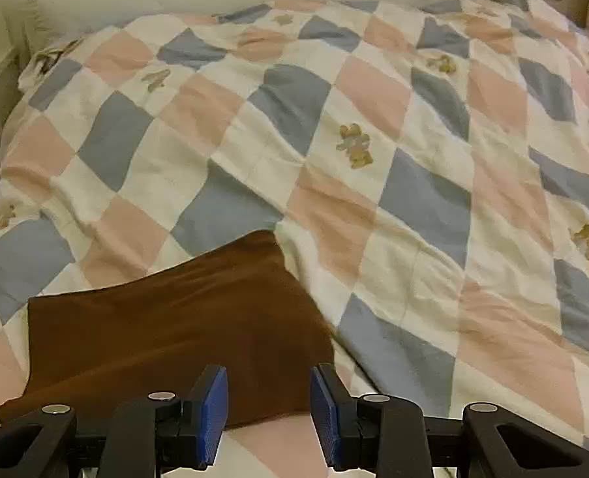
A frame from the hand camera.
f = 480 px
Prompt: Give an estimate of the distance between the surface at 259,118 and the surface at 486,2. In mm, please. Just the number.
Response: 852

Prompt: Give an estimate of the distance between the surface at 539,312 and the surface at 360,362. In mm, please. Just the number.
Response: 213

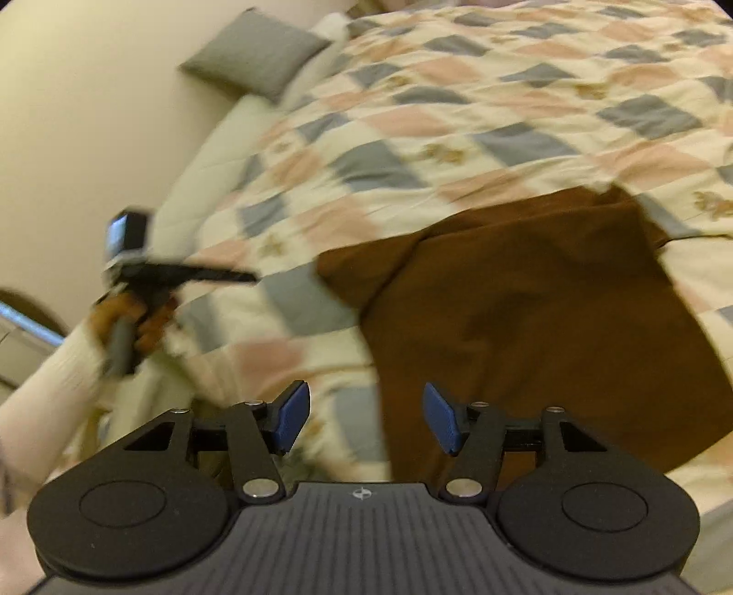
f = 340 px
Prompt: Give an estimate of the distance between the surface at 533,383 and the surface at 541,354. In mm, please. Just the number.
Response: 35

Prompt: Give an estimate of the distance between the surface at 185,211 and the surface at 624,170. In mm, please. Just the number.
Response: 1054

